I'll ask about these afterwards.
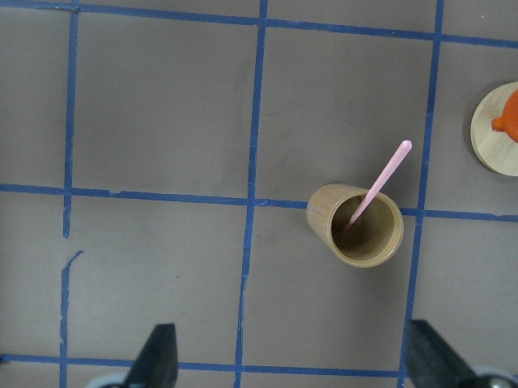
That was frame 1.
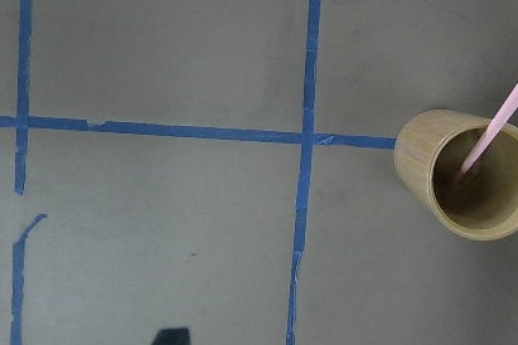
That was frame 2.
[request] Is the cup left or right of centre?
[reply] right
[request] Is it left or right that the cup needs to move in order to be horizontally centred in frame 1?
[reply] left
